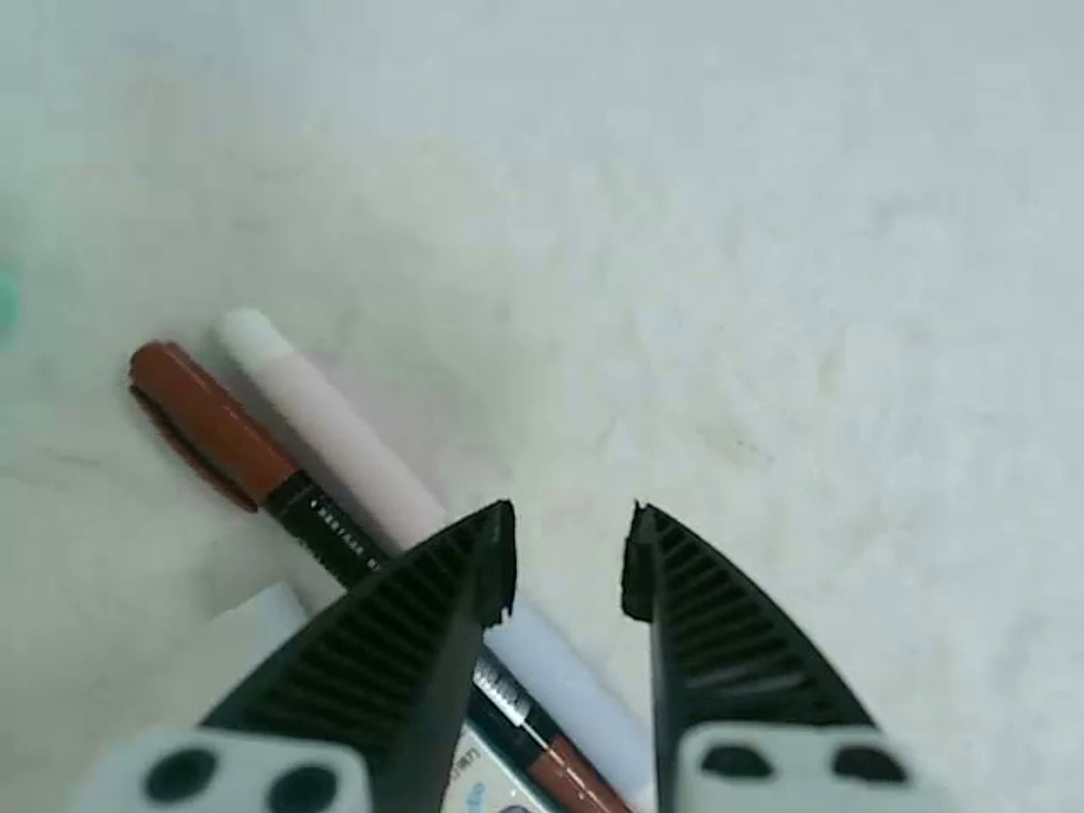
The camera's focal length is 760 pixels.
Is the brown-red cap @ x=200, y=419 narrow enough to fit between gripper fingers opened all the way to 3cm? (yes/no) yes
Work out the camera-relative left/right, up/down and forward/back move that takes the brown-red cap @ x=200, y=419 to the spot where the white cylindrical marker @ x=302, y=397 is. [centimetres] right by 1.9cm, then up by 0.5cm, then forward by 0.8cm
